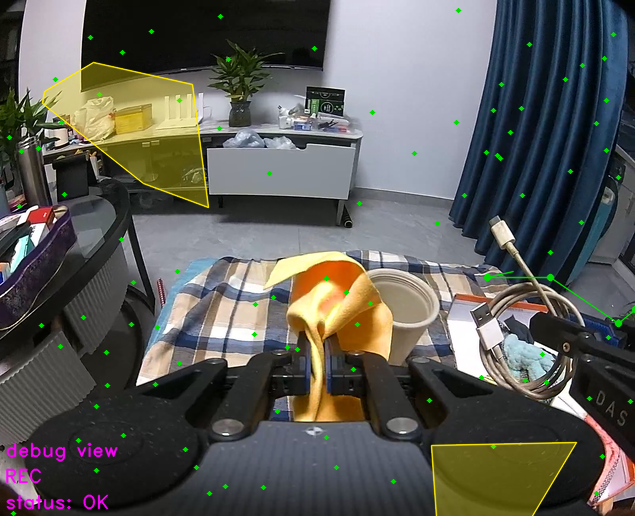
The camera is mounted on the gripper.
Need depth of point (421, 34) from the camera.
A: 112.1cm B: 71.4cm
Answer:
A
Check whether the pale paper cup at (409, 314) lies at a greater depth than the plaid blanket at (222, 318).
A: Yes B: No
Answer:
B
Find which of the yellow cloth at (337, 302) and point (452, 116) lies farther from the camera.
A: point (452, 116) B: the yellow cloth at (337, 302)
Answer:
A
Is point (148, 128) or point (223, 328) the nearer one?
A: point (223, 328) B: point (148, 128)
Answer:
A
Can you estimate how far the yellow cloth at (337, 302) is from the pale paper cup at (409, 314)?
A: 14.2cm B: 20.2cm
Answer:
B
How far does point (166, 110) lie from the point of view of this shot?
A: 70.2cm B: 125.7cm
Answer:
B
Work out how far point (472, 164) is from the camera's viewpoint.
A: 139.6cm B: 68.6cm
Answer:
A
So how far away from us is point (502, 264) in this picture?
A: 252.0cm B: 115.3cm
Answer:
B
